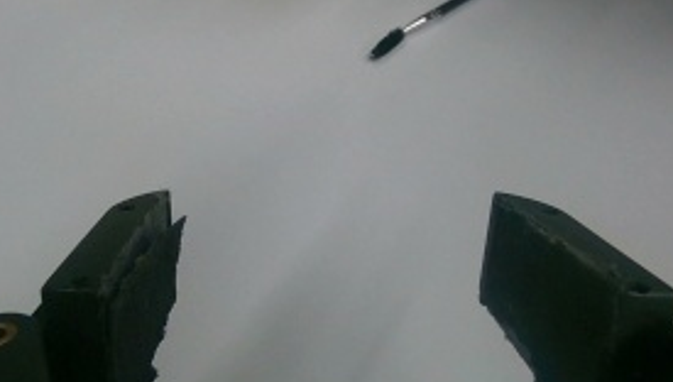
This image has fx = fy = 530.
distance from camera to the loose brush at <456, 3>? 317mm from the camera.
distance from camera to the point at <478, 324>? 214mm from the camera.
distance from camera to the point at <255, 67>? 269mm from the camera.
distance from camera to the point at <133, 366>? 74mm from the camera.
distance from camera to the point at <444, 292>? 219mm from the camera.
